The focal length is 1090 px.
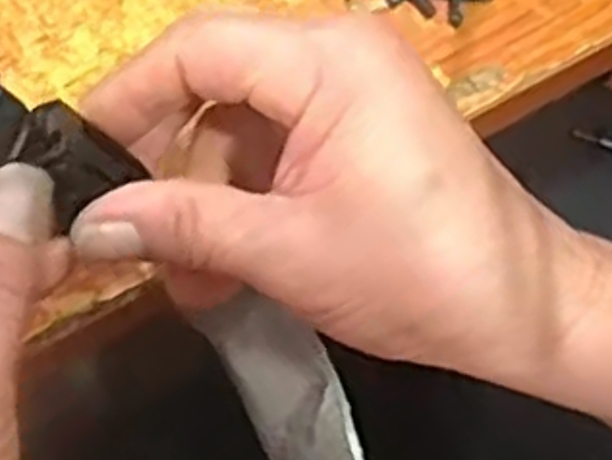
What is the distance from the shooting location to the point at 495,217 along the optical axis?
260 mm

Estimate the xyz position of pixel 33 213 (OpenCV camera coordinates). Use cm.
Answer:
(-6.5, -0.4, 25.6)

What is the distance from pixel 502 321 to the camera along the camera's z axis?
0.263 m

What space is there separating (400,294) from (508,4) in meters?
0.159

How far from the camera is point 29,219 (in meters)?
0.254

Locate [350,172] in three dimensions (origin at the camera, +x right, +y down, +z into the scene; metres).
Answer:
(0.010, -0.013, 0.254)

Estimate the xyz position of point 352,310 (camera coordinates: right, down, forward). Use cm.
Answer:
(1.1, 1.9, 26.3)

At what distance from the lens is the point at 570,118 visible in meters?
0.517

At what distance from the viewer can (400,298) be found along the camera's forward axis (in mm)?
260

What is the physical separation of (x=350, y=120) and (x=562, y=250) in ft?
0.201

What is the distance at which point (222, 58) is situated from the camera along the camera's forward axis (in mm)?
267

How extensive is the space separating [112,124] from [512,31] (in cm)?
15.8

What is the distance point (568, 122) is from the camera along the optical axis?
517mm

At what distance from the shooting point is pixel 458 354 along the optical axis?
0.872ft

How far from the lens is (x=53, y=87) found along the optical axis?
0.366m
